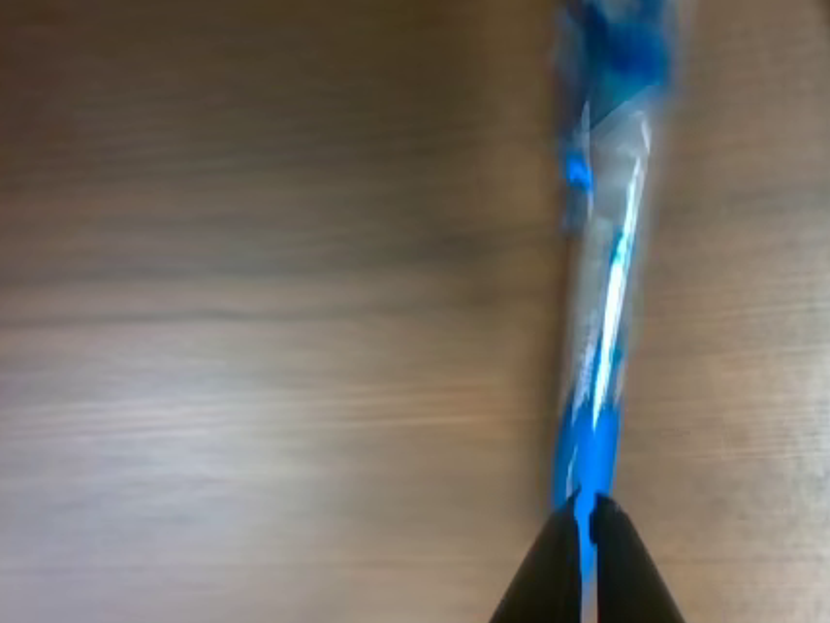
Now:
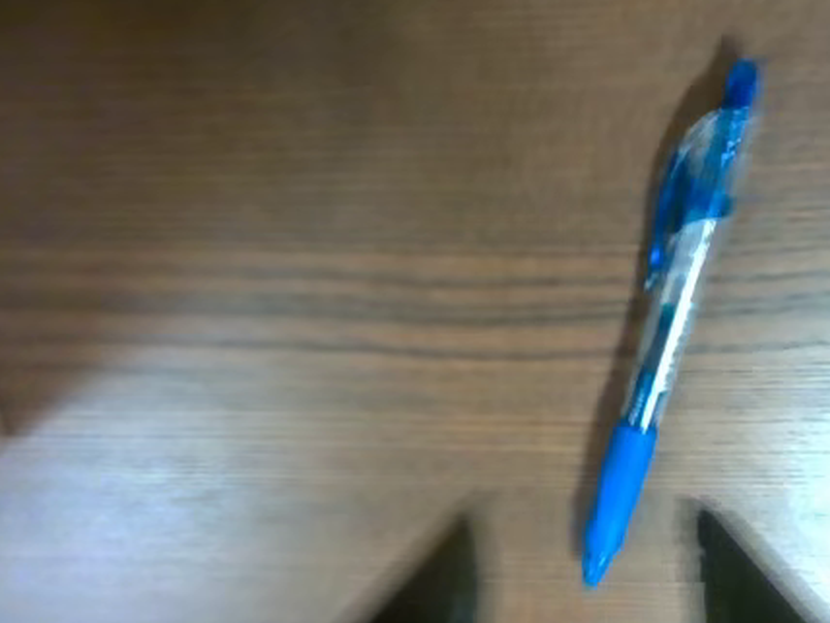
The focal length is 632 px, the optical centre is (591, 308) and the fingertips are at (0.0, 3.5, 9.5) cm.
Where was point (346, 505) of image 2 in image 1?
[233, 505]
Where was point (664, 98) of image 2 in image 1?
out of view
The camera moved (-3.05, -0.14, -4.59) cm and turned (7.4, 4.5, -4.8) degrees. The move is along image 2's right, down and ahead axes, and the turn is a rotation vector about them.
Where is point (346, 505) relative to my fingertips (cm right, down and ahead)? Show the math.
Same point in image 1: (233, 505)
Lens distortion: small
Corrected for the turn = (233, 505) rotated by (-7.4, -4.5, 4.8) degrees = (123, 575)
Parallax in x = 123 - 346 = -223 px
Pixels from centre = 123 - 591 = -468 px
Depth = (focal length · move right - pixels from centre · move ahead) / parallax = (632 · (-3.05) - (-468) · (-4.59)) / (-223) = (-1927.6 - 2148.12) / (-223) = -4075.72 / (-223) = 18.3 cm
Right of the camera = (x - centre x) · depth / focal length = (346 - 591) · 18.3 / 632 = -7.1 cm
Down from the camera = (y - centre y) · depth / focal length = (505 - 308) · 18.3 / 632 = 5.7 cm
Offset = (right, down, depth) - fingertips = (-7.1, 5.7, 18.3) - (0.0, 3.5, 9.5) = (-7.1, 2.2, 8.8) cm
Between the fingers? no
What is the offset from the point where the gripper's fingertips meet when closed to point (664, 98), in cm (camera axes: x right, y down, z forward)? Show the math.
Same point in image 1: out of view, so can't triangulate
Estimated depth ≈ 14.4 cm
Right of the camera = (x - centre x) · depth / focal length = (664 - 591) · 14.4 / 632 = 1.7 cm
Down from the camera = (y - centre y) · depth / focal length = (98 - 308) · 14.4 / 632 = -4.8 cm
Offset = (right, down, depth) - fingertips = (1.7, -4.8, 14.4) - (0.0, 3.5, 9.5) = (1.7, -8.3, 4.9) cm
Between the fingers? no
